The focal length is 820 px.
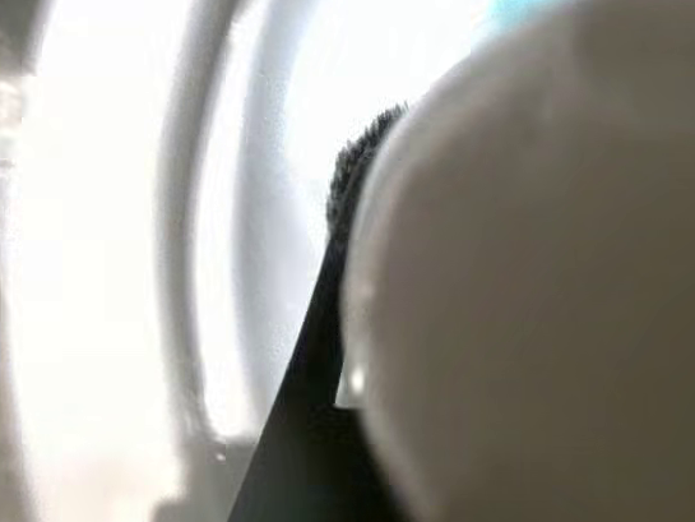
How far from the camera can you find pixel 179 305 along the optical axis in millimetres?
278

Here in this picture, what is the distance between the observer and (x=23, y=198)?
25.2cm

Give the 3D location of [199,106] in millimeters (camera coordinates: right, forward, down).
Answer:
(-55, 307, -57)

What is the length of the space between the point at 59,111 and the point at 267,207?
0.356 ft

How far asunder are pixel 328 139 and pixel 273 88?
41 millimetres

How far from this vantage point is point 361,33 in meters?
0.389

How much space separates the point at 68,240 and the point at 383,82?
0.199m

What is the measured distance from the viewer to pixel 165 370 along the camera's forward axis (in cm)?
24.5

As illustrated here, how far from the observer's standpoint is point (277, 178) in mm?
355

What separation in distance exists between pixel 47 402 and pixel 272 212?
0.136 m

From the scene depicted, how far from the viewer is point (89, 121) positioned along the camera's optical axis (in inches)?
10.11

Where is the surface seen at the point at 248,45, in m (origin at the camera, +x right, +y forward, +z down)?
(-0.040, 0.332, -0.087)

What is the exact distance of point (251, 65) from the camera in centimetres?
33.6

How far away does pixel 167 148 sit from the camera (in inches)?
10.85

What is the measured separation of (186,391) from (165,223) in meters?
0.054

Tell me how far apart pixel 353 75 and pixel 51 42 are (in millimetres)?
162

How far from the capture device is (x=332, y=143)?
1.257 ft

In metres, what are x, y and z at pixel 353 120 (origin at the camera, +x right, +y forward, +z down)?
(0.003, 0.393, -0.067)
